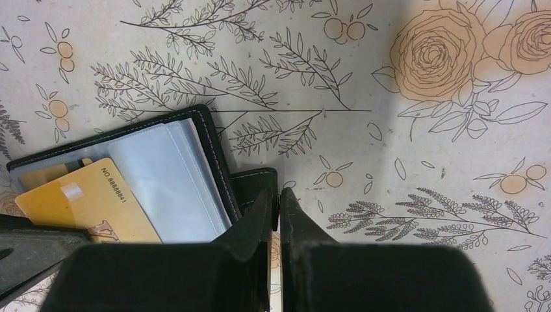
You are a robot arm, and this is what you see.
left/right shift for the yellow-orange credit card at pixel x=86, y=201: 11.7 cm to the left
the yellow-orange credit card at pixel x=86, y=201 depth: 17.2 cm
